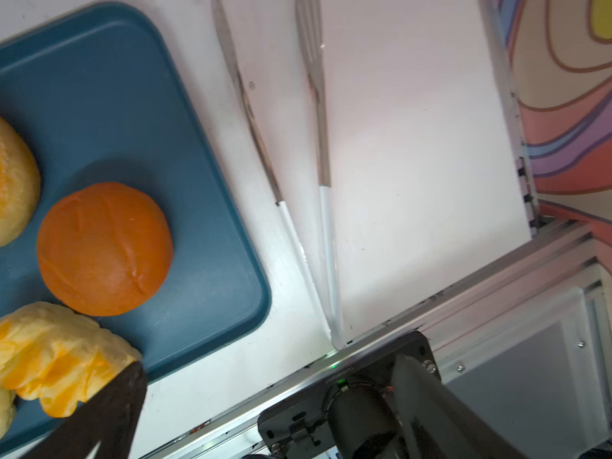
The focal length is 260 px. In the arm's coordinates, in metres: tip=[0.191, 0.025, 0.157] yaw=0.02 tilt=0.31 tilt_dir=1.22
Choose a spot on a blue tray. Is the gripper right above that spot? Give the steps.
Blue tray: pixel (82, 83)
Where the gripper would land: (254, 260)
Gap right in the picture ≈ -0.135 m
Gap up in the picture ≈ 0.137 m
Picture right, in the arm's axes = (cos(yaw), sin(yaw)) = (cos(0.02), sin(0.02)) = (1.000, 0.020)
Picture up, in the arm's axes = (-sin(yaw), cos(yaw)) = (-0.020, 1.000)
Move = gap right × picture right + gap up × picture up = -0.135 × (1.000, 0.020) + 0.137 × (-0.020, 1.000) = (-0.138, 0.134) m
New position = tip + move = (0.191, 0.025) + (-0.138, 0.134) = (0.053, 0.159) m
Length of the move = √((-0.138)² + 0.134²) = 0.192 m
Lined up (within 0.02 m)? 0.192 ≥ 0.02, so no
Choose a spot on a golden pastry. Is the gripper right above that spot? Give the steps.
Golden pastry: pixel (51, 356)
Where the gripper would land: (254, 260)
Gap right in the picture ≈ -0.155 m
Gap up in the picture ≈ -0.057 m
Picture right, in the arm's axes = (cos(yaw), sin(yaw)) = (cos(0.02), sin(0.02)) = (1.000, 0.020)
Picture up, in the arm's axes = (-sin(yaw), cos(yaw)) = (-0.020, 1.000)
Move = gap right × picture right + gap up × picture up = -0.155 × (1.000, 0.020) + (-0.057) × (-0.020, 1.000) = (-0.154, -0.060) m
New position = tip + move = (0.191, 0.025) + (-0.154, -0.060) = (0.037, -0.035) m
Length of the move = √((-0.154)² + (-0.060)²) = 0.165 m
Lined up (within 0.02 m)? 0.165 ≥ 0.02, so no
